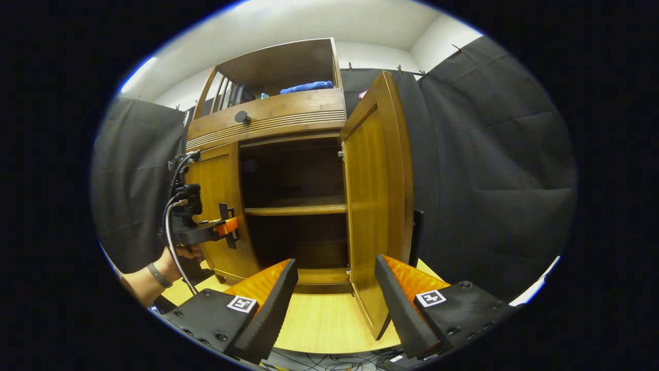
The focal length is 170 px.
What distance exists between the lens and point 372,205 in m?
0.235

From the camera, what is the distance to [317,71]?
2.183ft

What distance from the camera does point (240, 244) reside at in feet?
1.384

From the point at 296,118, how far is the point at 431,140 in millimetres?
903

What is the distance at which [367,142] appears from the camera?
0.225 m

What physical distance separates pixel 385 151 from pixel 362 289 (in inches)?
13.34

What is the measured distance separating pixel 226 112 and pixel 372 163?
51.3 centimetres

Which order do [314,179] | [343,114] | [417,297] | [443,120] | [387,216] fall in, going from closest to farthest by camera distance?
[417,297]
[387,216]
[343,114]
[314,179]
[443,120]

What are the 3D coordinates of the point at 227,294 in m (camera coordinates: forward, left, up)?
(0.064, 0.063, -0.072)

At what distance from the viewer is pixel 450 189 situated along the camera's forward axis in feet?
2.738

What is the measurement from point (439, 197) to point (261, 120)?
107.2 centimetres

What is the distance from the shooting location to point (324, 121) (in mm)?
400

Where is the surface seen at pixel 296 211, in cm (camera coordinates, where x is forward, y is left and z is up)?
(42.5, 9.1, -6.5)

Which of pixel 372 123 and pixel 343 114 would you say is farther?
pixel 343 114

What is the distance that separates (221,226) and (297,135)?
0.326m

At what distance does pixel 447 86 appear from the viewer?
27.51 inches

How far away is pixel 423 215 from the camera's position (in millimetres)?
171

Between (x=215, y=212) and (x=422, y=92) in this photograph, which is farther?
(x=422, y=92)

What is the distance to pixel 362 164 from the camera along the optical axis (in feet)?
0.878

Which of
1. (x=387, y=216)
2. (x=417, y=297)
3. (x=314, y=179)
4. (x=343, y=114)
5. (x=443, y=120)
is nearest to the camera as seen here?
(x=417, y=297)

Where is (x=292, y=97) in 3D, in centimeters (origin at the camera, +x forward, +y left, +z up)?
(40.4, 11.3, 30.7)

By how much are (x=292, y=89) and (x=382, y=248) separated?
55.3 centimetres

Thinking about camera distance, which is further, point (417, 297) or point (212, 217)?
point (212, 217)
